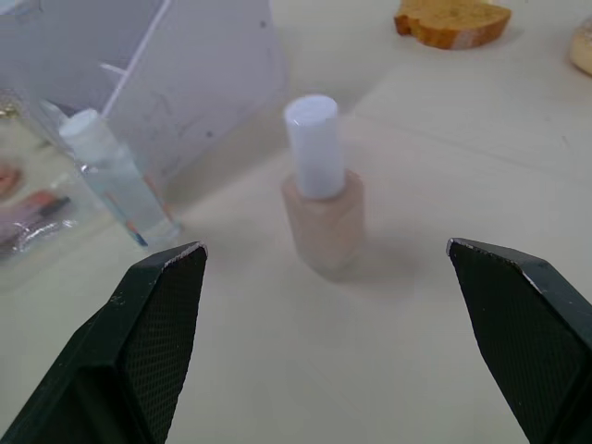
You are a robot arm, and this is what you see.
Width across the beige bottle at (324, 194), please. Use mm. Digits only.
39
Estimate the distance between the camera and the beige bottle at (324, 194). Use mm. Digits only.
177
Range to the tall bottle at (109, 171)? Use mm. Digits only.
198
